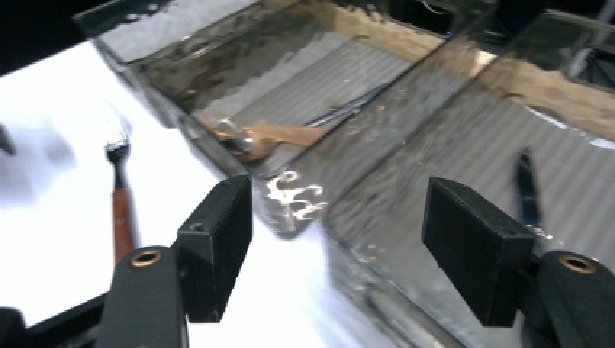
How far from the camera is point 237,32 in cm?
31.5

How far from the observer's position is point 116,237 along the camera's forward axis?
0.242m

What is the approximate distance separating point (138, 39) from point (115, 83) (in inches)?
2.47

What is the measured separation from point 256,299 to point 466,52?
26.4cm

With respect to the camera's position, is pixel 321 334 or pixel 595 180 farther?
pixel 595 180

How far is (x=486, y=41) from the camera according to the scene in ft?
0.953

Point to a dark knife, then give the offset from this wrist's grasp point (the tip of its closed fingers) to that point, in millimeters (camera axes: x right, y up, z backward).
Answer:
(528, 192), offset (156, -7, -120)

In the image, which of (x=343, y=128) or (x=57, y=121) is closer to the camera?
(x=343, y=128)

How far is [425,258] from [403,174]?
59mm

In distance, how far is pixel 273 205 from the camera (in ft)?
0.636

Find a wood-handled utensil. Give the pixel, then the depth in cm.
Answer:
[283,137], 28.7 cm

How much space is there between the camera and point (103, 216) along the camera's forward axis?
0.872 ft

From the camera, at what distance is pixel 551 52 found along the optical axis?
26.0 centimetres

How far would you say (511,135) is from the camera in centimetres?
26.8

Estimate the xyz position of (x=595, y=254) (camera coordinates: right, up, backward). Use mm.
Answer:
(184, -51, -200)

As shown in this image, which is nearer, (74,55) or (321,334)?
(321,334)

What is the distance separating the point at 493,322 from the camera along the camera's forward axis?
72mm

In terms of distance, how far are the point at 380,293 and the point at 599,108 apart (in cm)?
26.0

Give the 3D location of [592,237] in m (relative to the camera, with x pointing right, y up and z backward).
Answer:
(0.189, -0.042, -0.207)
